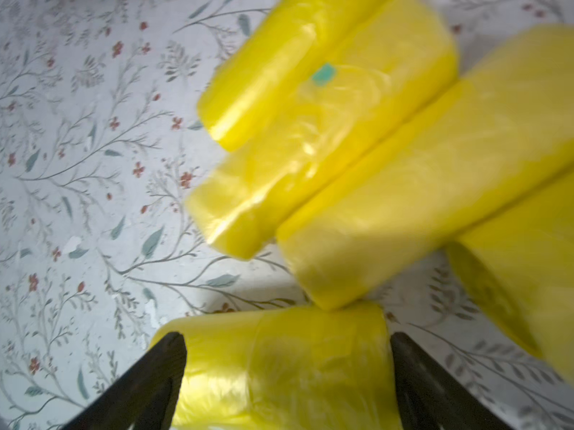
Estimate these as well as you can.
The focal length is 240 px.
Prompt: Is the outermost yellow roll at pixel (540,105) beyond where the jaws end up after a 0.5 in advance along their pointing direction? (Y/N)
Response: Y

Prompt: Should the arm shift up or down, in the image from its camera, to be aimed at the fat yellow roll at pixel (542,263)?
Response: up

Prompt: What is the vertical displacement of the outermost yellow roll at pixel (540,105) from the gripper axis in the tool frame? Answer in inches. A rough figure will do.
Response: up 3 in

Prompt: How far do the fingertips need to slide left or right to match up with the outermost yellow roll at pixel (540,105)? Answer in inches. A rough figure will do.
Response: right 3 in

